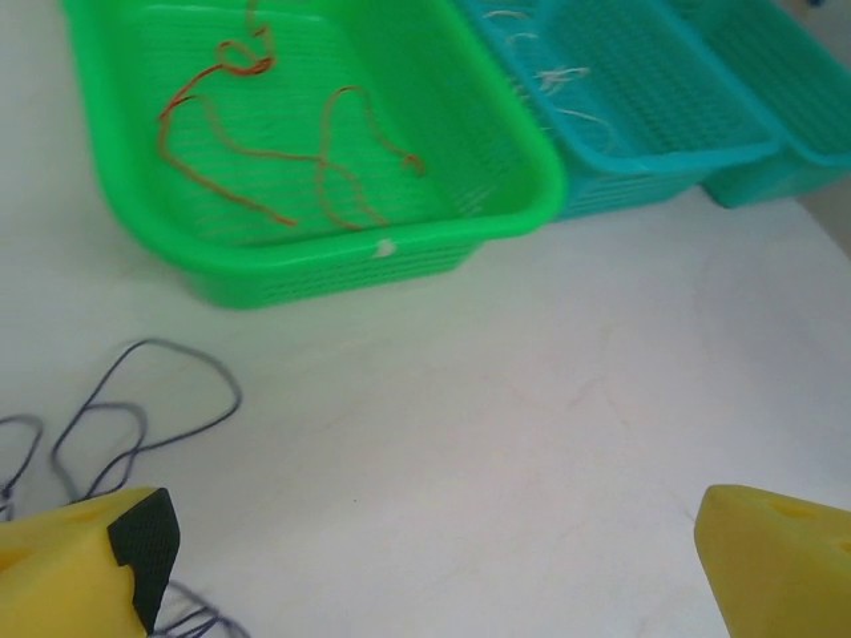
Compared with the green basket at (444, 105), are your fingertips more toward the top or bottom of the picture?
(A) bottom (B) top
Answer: A
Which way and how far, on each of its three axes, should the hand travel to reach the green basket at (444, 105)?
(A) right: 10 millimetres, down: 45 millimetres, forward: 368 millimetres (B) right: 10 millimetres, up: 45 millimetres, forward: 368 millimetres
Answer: B
